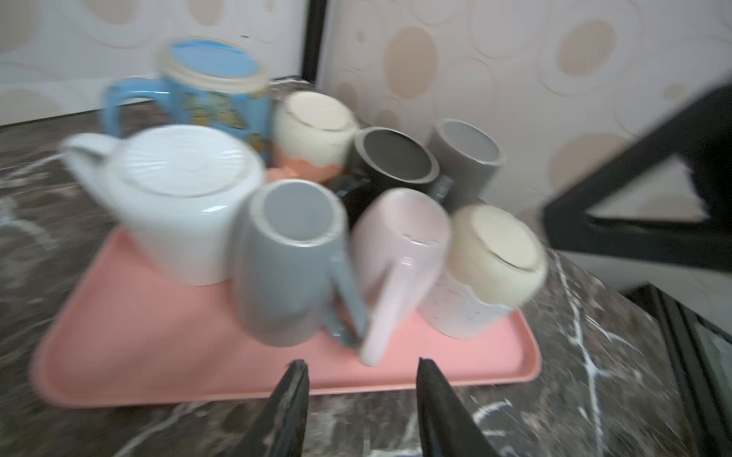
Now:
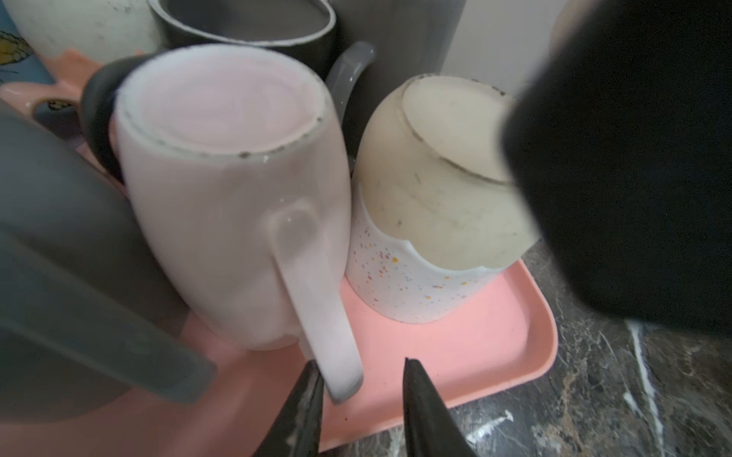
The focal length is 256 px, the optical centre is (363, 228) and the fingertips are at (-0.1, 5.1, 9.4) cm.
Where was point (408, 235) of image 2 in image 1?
[470, 283]
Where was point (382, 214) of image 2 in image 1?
[457, 271]
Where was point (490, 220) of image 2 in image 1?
[511, 283]
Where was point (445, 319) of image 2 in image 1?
[471, 339]
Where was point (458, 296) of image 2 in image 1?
[486, 321]
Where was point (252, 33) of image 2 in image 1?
[400, 172]
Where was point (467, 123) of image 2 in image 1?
[502, 236]
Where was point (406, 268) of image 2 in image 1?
[463, 299]
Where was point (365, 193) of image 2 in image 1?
[447, 258]
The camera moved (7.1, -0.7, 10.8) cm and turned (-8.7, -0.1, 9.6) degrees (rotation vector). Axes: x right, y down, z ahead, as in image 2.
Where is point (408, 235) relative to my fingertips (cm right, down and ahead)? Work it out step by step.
In image 1: (470, 283)
Lens distortion: small
With the camera's turn undone = (470, 283) rotated by (8.7, 0.1, -9.6) degrees = (473, 225)
Parallax in x = 473 - 408 = 65 px
Pixels from centre = 473 - 363 = 110 px
Depth = (focal length * move right - pixels from centre * move ahead) / parallax = (256 * 7.1 - 110 * 10.8) / 65 = (1817.6 - 1188) / 65 = 629.6 / 65 = 9.7 cm
Right of the camera = (x - centre x) * depth / focal length = (408 - 363) * 9.7 / 256 = 1.7 cm
Down from the camera = (y - centre y) * depth / focal length = (235 - 228) * 9.7 / 256 = 0.3 cm
From the fingertips = (right, down, depth) - fingertips = (1.7, 0.3, 9.7) - (-0.1, 5.1, 9.4) = (1.8, -4.8, 0.3) cm
Would closing now pinch that exact spot? no
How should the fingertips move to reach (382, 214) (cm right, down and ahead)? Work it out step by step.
In image 1: (457, 271)
Lens distortion: small
With the camera's turn undone = (457, 271) rotated by (8.7, 0.1, -9.6) degrees = (459, 216)
Parallax in x = 459 - 382 = 77 px
Pixels from centre = 459 - 363 = 96 px
Depth = (focal length * move right - pixels from centre * move ahead) / parallax = (256 * 7.1 - 96 * 10.8) / 77 = (1817.6 - 1036.8) / 77 = 780.8 / 77 = 10.1 cm
Right of the camera = (x - centre x) * depth / focal length = (382 - 363) * 10.1 / 256 = 0.7 cm
Down from the camera = (y - centre y) * depth / focal length = (214 - 228) * 10.1 / 256 = -0.6 cm
From the fingertips = (right, down, depth) - fingertips = (0.7, -0.6, 10.1) - (-0.1, 5.1, 9.4) = (0.8, -5.7, 0.7) cm
Would closing now pinch that exact spot? no
